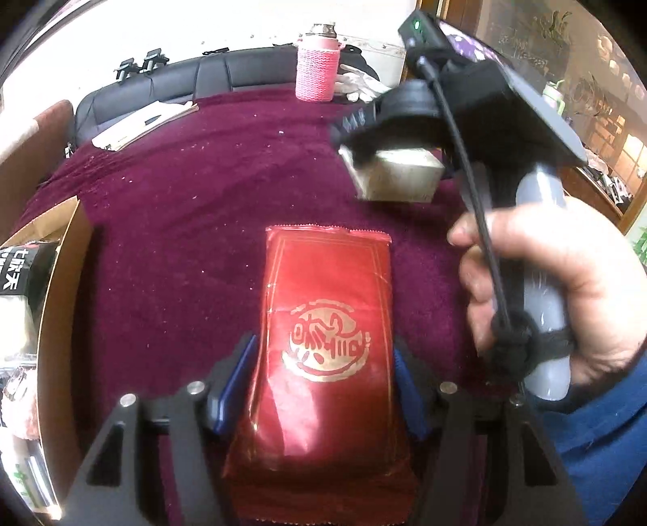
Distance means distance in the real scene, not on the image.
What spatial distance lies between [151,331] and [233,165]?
0.184 meters

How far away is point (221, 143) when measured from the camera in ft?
0.866

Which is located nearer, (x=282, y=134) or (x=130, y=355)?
(x=130, y=355)

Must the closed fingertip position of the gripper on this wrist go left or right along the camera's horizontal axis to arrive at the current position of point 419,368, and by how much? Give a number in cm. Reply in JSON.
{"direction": "right", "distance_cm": 3.9}

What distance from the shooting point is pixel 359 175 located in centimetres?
20.1

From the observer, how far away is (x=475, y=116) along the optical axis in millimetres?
66

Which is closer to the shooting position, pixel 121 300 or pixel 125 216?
pixel 121 300

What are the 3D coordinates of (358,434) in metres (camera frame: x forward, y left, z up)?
(0.081, -0.014, -0.063)

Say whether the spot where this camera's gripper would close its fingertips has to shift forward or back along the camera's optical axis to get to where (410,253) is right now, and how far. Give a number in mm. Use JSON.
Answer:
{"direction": "forward", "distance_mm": 47}

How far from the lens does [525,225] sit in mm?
72

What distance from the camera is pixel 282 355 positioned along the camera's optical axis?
0.098 meters

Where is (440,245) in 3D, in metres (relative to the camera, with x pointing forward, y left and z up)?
(0.188, -0.097, 0.022)

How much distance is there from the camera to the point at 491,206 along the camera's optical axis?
93mm

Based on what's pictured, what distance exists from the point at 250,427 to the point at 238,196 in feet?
0.578

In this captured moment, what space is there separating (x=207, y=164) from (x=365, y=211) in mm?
175

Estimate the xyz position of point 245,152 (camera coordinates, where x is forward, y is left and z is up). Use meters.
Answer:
(0.249, 0.088, 0.135)

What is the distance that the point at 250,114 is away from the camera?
0.338 meters

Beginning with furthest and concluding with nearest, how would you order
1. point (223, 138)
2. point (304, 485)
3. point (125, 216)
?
point (223, 138), point (125, 216), point (304, 485)

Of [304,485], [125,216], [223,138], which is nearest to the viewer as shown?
[304,485]

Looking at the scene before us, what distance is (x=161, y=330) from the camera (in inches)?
4.67

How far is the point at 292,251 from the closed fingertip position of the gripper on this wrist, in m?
0.049

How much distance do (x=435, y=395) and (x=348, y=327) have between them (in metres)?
0.049

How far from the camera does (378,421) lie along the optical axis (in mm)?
84

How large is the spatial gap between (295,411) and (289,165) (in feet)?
0.730

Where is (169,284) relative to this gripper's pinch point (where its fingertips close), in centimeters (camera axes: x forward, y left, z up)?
(0.8, 9.9, 2.7)

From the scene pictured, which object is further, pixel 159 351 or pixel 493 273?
pixel 159 351

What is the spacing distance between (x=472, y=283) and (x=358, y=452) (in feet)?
0.303
